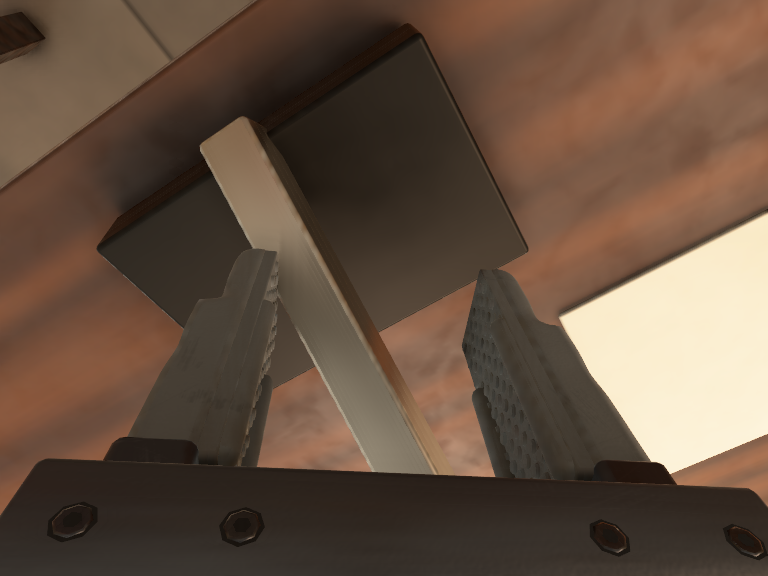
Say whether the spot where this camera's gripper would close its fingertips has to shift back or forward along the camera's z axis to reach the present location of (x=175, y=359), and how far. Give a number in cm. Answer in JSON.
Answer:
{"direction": "back", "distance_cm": 5.7}

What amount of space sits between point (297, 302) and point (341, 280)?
1.5 centimetres

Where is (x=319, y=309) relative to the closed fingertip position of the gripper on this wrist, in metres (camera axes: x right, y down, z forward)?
(-0.016, 0.002, -0.004)

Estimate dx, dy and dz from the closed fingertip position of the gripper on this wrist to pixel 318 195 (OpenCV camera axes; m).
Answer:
(-0.020, -0.035, 0.021)

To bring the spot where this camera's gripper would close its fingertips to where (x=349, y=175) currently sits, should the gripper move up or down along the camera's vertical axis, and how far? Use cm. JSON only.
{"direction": "up", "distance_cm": 4.1}

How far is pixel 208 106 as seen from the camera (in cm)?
18.0

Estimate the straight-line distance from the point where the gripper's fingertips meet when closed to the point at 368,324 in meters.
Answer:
0.008

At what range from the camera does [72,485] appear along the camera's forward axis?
0.059m

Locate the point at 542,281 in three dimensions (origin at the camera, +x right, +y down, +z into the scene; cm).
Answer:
(7.4, -0.3, 23.9)

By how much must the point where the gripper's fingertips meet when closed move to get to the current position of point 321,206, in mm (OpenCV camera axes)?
(-19, -32, 23)

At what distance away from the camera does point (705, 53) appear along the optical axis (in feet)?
0.619

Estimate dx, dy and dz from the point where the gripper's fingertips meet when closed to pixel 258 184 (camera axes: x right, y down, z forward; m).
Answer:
(-0.034, -0.034, -0.003)

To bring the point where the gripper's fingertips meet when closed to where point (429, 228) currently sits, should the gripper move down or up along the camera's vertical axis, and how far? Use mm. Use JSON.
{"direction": "up", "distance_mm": 25}

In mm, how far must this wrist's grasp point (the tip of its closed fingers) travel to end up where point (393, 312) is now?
53

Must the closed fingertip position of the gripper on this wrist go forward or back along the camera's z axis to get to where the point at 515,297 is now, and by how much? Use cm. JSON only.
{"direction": "back", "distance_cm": 1.9}

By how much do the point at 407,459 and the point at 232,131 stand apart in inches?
4.26

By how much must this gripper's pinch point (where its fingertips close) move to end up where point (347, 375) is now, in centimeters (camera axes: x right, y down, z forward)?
(-0.8, 2.1, -0.5)

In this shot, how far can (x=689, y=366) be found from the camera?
0.912 ft

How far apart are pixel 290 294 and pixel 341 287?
1.5cm

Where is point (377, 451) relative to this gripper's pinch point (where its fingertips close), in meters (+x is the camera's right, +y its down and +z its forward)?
(0.001, 0.043, -0.005)
